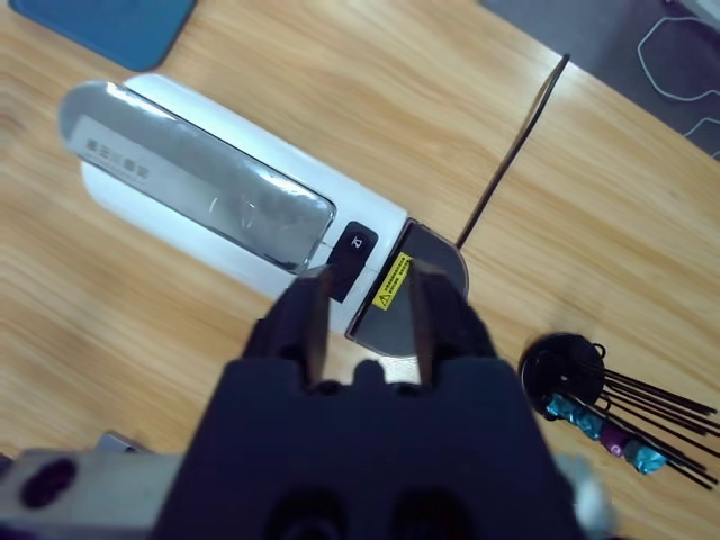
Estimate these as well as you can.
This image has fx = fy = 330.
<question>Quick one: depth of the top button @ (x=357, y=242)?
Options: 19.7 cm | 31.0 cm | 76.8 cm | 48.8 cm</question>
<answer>19.7 cm</answer>
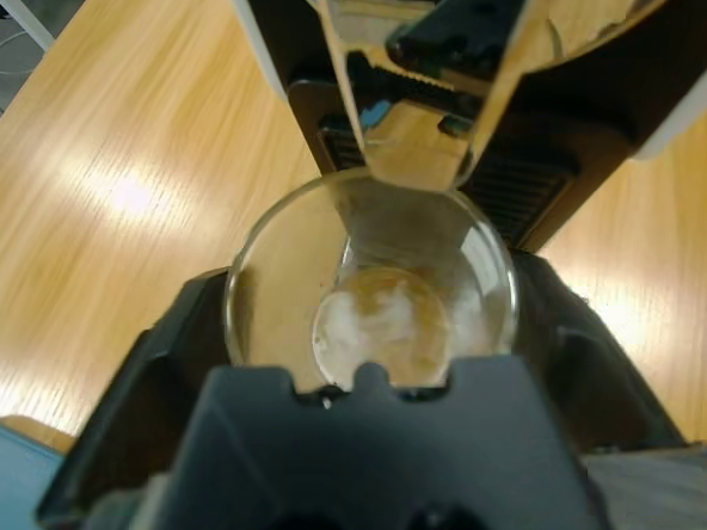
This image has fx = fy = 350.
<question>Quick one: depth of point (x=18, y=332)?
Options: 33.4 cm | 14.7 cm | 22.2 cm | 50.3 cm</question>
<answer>22.2 cm</answer>
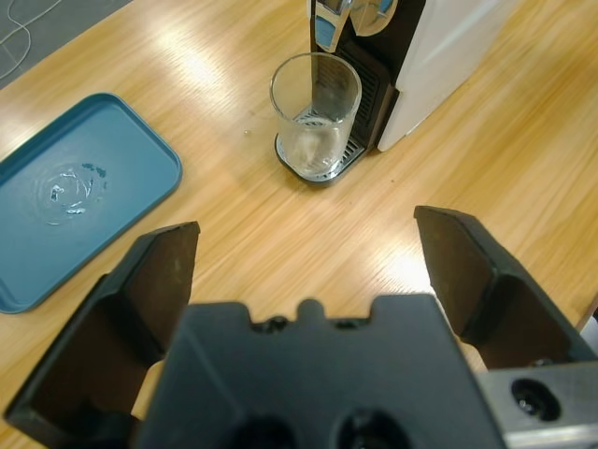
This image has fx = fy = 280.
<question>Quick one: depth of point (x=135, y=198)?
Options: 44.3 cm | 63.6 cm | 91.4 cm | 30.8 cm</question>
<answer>30.8 cm</answer>
